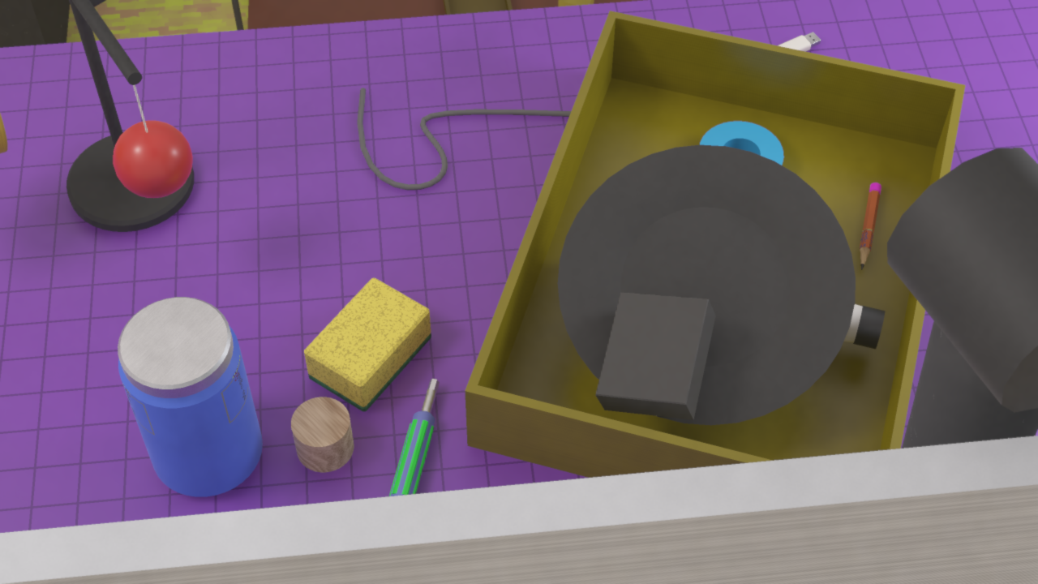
Estimate the true distance between the sponge at pixel <368, 344> and the screwdriver at pixel <415, 446>.
A: 6.7 inches B: 13.0 inches C: 25.4 inches D: 3.4 inches
D: 3.4 inches
What's the as-the-crow-flies distance from the cylinder at pixel <322, 434> to the plate at pixel <723, 257>?
A: 8.5 inches B: 12.7 inches
B: 12.7 inches
how far apart the point at <1020, 418> and the point at <398, 296>
A: 38.7 inches B: 25.4 inches
B: 25.4 inches
Give the depth of the plate at pixel <723, 257> relative to the camera.
A: 45.7 inches B: 11.4 inches C: 22.8 inches
A: 45.7 inches
Is the sponge at pixel <368, 344> at less than 70 inches from the camera?
A: No B: Yes
B: Yes
Give the depth of the cylinder at pixel <322, 434> relative to the camera.
A: 15.5 inches B: 74.4 inches C: 26.1 inches D: 44.1 inches
D: 44.1 inches
Is it the point at <516, 175> or the screwdriver at pixel <415, 446> that's farther from the camera?
A: the point at <516, 175> B: the screwdriver at pixel <415, 446>
A: the point at <516, 175>
Could you figure out which of the point at <559, 312> and the point at <1020, 418> is farther away?
A: the point at <559, 312> B: the point at <1020, 418>
A: the point at <559, 312>
